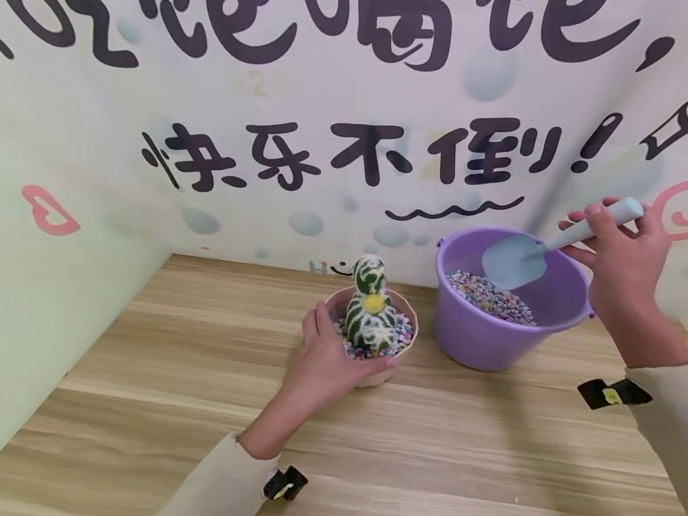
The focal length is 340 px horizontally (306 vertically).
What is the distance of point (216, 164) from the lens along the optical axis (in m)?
0.492

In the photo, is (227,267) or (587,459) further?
(227,267)

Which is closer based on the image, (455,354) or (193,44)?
(193,44)

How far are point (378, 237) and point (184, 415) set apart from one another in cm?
40.3

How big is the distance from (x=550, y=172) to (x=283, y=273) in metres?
0.497

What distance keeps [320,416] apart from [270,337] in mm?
166

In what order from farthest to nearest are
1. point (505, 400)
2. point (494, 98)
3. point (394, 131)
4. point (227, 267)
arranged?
point (227, 267), point (505, 400), point (394, 131), point (494, 98)

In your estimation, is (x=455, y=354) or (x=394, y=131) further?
(x=455, y=354)

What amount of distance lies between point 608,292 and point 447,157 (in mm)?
251

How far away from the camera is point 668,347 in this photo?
0.265m

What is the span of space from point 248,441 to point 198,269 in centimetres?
45.8

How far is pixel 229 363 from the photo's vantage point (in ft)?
1.806

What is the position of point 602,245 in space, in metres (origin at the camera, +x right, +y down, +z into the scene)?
(0.251, -0.014, 0.313)

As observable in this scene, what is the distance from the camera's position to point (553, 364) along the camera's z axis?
0.534 meters

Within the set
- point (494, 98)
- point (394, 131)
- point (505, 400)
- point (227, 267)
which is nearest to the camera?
point (494, 98)

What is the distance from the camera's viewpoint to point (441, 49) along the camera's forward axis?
13.38 inches

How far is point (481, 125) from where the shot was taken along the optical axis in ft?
1.291

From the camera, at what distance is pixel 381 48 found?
1.156 feet

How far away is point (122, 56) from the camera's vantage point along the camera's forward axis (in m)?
0.393

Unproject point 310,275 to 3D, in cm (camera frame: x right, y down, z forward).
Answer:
(-6.5, 3.9, 68.4)

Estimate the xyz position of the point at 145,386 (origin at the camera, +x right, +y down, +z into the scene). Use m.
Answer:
(-0.289, 0.208, 0.526)

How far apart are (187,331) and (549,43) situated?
643 millimetres

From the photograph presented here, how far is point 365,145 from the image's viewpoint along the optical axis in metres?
0.442
